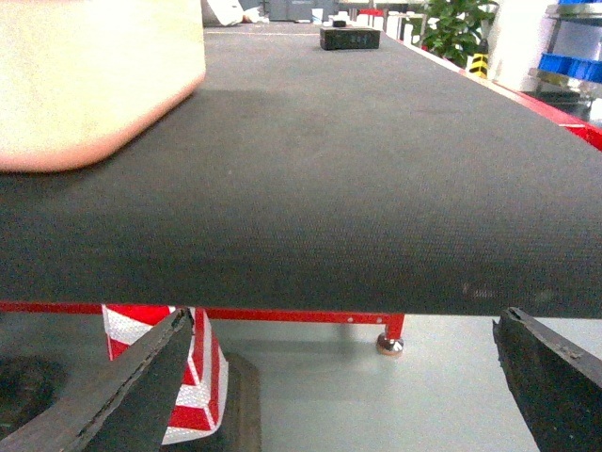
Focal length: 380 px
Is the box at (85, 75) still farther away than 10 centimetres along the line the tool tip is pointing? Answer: yes
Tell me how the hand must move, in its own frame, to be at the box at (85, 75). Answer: left by 14.0 centimetres, up by 4.1 centimetres, forward by 15.5 centimetres
